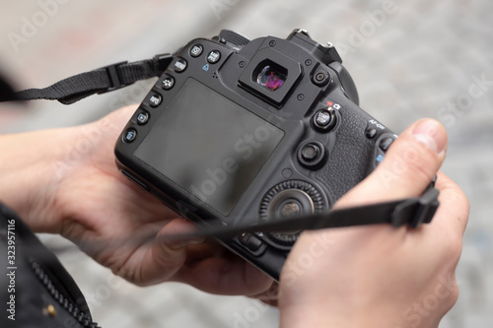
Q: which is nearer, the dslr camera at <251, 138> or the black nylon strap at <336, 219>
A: When the dslr camera at <251, 138> and the black nylon strap at <336, 219> are compared by distance to the camera, the closer is the black nylon strap.
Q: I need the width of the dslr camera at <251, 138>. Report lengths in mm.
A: Side to side, the width of the dslr camera at <251, 138> is about 158 mm.
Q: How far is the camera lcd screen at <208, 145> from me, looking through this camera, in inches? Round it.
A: The camera lcd screen at <208, 145> has a depth from the camera of 18 in.
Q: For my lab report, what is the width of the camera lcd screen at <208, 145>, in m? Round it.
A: To grasp the camera lcd screen at <208, 145>, the gripper must open about 0.07 m.
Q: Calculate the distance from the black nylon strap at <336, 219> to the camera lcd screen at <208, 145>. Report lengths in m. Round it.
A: The Euclidean distance from the black nylon strap at <336, 219> to the camera lcd screen at <208, 145> measures 0.11 m.
